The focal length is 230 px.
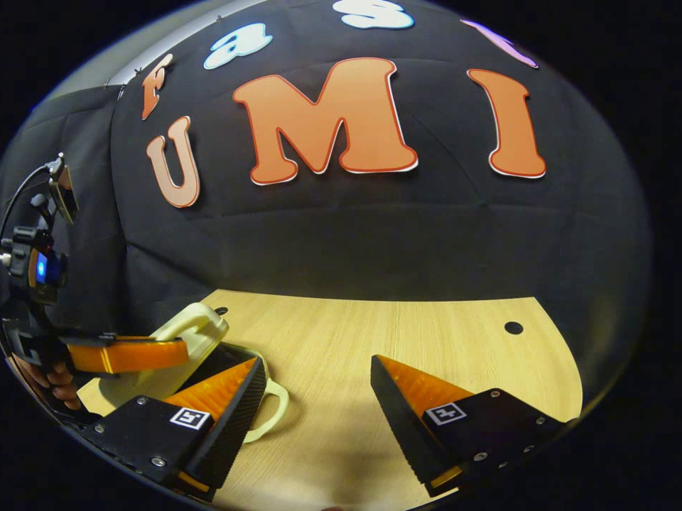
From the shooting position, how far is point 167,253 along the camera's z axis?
0.68 m

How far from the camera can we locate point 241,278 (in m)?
0.68

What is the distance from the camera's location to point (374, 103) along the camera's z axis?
35.1cm

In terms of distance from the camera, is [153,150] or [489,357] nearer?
[489,357]

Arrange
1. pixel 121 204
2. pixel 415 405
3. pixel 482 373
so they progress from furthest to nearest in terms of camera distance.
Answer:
1. pixel 121 204
2. pixel 482 373
3. pixel 415 405

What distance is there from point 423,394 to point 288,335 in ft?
1.59

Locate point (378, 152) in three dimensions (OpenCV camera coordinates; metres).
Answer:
(0.078, -0.226, 0.404)

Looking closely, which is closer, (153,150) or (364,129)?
(364,129)

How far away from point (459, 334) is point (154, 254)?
3.442 ft

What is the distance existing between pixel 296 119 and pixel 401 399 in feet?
1.71

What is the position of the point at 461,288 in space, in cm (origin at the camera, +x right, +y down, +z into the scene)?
(32.5, 9.6, 54.8)

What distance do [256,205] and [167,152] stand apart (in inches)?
15.06

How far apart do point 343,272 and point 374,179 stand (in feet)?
0.93

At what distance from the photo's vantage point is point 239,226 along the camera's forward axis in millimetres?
569

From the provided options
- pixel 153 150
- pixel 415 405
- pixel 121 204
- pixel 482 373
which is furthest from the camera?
pixel 121 204

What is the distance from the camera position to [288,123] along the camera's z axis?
40.3 cm

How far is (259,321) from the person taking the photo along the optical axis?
57.7 centimetres

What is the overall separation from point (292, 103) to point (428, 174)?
326 mm

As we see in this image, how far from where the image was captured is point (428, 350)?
43.3 cm

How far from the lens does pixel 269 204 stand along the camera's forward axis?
519mm

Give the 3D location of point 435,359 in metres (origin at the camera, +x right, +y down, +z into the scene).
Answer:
(0.205, 0.241, 0.404)

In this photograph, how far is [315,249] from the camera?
56.9cm

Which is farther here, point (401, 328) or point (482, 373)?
point (401, 328)
